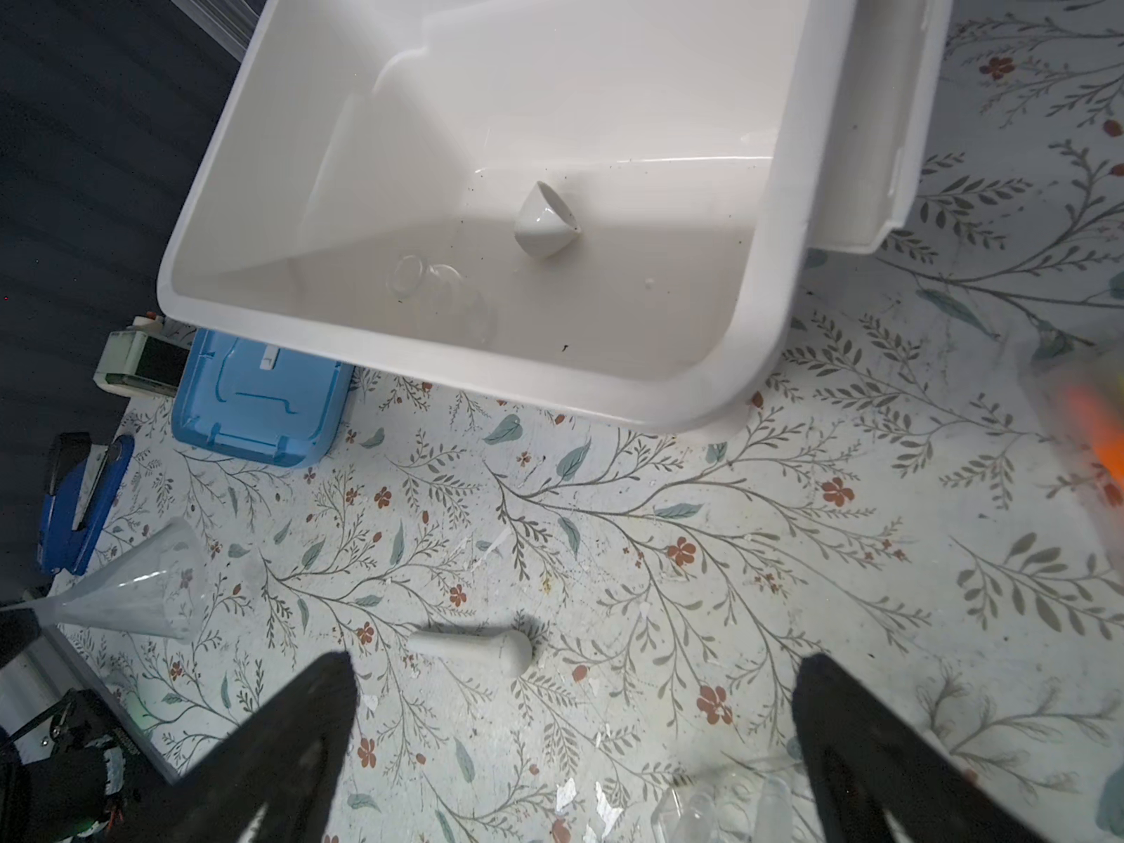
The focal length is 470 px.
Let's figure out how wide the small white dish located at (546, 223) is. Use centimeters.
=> 4.3 centimetres
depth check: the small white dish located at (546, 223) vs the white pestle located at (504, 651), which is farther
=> the small white dish
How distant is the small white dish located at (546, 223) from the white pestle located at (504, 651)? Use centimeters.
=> 26.6 centimetres
